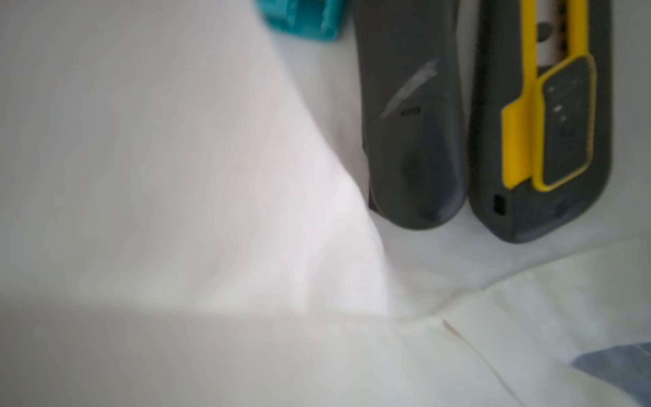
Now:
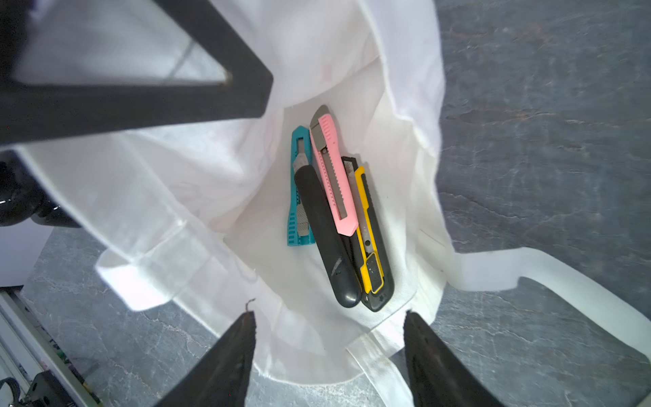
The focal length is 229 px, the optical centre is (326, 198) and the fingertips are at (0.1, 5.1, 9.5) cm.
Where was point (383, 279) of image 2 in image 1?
[592, 150]
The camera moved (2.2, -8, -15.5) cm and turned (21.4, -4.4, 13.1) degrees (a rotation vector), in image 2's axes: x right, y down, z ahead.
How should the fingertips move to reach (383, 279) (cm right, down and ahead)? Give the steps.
Match in image 1: (592, 150)
Lens distortion: small
Without the rotation = (592, 150) rotated by (-21.4, 4.4, -13.1) degrees = (610, 172)
Parallax in x = 610 - 383 = 227 px
Pixels from centre = 610 - 326 = 284 px
Depth = (focal length · move right - pixels from centre · move ahead) / parallax = (229 · 2.2 - 284 · (-15.5)) / 227 = (503.8 - (-4402)) / 227 = 4905.8 / 227 = 21.6 cm
Right of the camera ≈ 5.4 cm
Down from the camera ≈ 7.2 cm
Offset = (right, down, depth) - fingertips = (5.4, 7.2, 21.6) - (0.1, 5.1, 9.5) = (5.3, 2.1, 12.1) cm
Between the fingers? no
